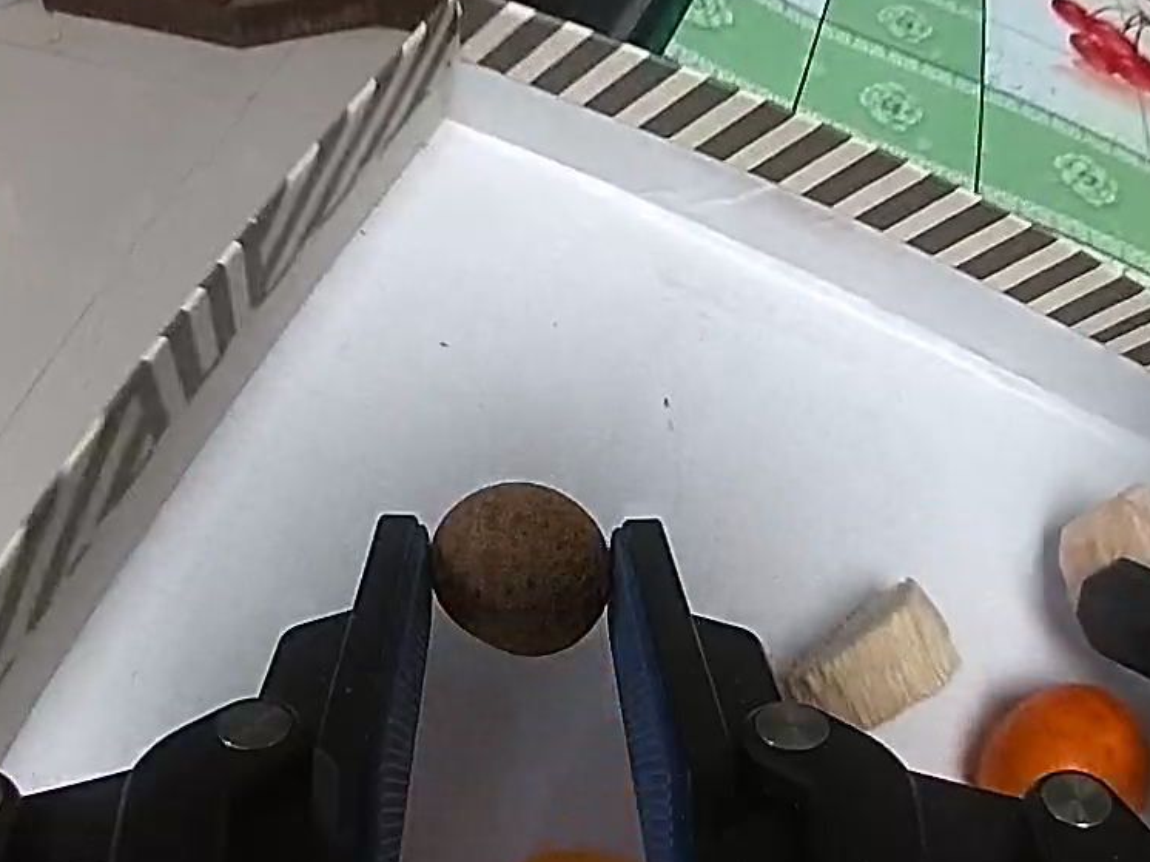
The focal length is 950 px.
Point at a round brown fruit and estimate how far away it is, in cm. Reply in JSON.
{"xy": [521, 571], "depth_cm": 11.4}
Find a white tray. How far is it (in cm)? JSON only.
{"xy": [864, 179], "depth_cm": 18.7}
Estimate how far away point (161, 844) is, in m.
0.063
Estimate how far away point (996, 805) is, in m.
0.071
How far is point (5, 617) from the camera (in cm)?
11.3
